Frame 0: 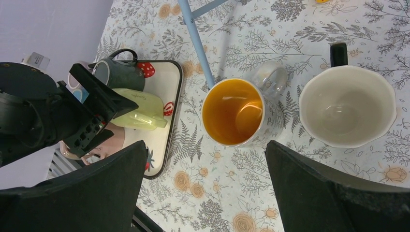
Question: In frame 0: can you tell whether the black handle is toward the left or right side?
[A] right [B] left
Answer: [A]

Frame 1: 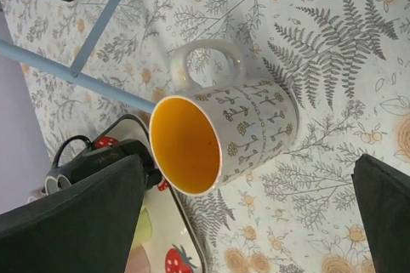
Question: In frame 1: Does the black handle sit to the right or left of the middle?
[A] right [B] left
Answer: [B]

